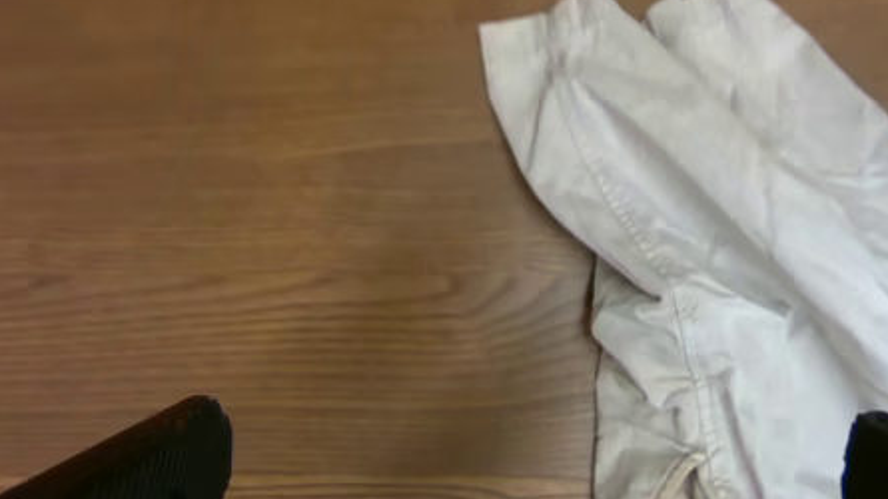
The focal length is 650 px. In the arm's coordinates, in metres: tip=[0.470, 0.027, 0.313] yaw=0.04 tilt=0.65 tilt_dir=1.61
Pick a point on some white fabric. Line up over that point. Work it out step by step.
White fabric: at (829, 290)
Where the gripper would land: (535, 356)
Error right in the image ~ 0.175 m
Error up in the image ~ 0.041 m
Image right, in the arm's axes = (cos(yaw), sin(yaw)) = (cos(0.04), sin(0.04)) = (0.999, 0.040)
Image up, in the arm's axes = (-sin(yaw), cos(yaw)) = (-0.040, 0.999)
Move = error right * image right + error up * image up = 0.175 * (0.999, 0.040) + 0.041 * (-0.040, 0.999) = (0.173, 0.048) m
Goal = tip + move = (0.470, 0.027) + (0.173, 0.048) = (0.643, 0.075) m
Distance to move = sqrt(0.173**2 + 0.048**2) = 0.180 m
Lined up to begin with (within 0.02 m)? 0.180 >= 0.02, so no
